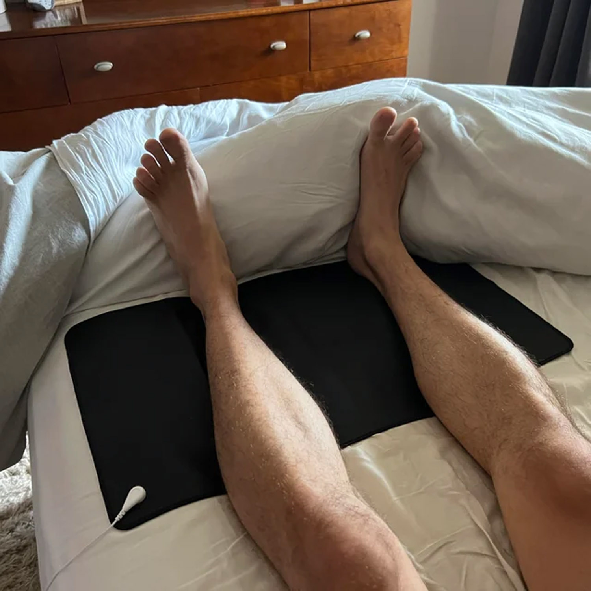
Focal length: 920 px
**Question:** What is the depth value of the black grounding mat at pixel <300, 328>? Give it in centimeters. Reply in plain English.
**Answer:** From the lens, the black grounding mat at pixel <300, 328> is about 144.6 centimeters away.

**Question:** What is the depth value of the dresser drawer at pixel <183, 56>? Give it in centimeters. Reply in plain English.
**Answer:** From the lens, the dresser drawer at pixel <183, 56> is about 233.9 centimeters away.

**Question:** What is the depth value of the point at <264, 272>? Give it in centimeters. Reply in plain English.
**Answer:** From the lens, the point at <264, 272> is about 159.8 centimeters away.

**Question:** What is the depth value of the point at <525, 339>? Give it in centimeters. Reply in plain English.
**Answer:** From the lens, the point at <525, 339> is about 141.4 centimeters away.

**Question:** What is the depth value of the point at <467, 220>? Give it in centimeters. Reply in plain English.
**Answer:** From the lens, the point at <467, 220> is about 153.9 centimeters away.

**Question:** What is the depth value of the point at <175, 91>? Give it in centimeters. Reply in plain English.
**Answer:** From the lens, the point at <175, 91> is about 238.5 centimeters away.

